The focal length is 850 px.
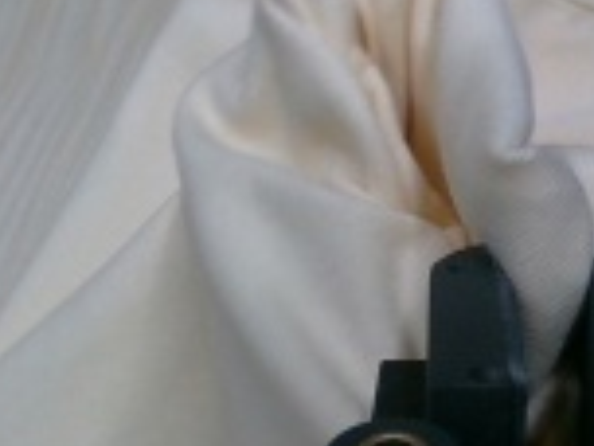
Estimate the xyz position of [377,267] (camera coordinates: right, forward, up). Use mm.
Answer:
(12, 121, -6)

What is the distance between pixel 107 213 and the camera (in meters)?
0.24

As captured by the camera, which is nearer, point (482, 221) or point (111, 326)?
point (482, 221)

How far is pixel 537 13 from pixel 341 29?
11.8 centimetres

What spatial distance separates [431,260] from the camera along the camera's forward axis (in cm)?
12.2

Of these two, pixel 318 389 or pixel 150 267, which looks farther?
pixel 150 267

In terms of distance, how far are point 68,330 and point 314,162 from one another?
0.10 m

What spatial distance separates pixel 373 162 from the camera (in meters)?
0.14

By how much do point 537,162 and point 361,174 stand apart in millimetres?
31

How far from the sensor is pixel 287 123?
0.494ft

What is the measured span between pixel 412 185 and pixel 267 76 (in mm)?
37

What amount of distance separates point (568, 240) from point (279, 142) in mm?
59

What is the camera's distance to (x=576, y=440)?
101mm

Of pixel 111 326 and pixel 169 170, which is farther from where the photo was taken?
pixel 169 170

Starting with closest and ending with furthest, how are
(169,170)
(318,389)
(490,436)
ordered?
1. (490,436)
2. (318,389)
3. (169,170)

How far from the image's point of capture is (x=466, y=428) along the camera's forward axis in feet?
0.25

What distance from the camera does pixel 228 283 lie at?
13.5cm

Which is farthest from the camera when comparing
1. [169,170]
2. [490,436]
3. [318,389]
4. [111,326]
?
[169,170]

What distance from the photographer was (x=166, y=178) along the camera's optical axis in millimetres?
245

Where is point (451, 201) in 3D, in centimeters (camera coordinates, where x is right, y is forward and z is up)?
(2.4, 13.2, 0.3)

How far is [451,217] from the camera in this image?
13.4 centimetres

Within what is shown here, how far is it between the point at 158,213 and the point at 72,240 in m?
0.02

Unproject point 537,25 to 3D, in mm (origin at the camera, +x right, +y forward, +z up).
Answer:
(71, 246, 59)
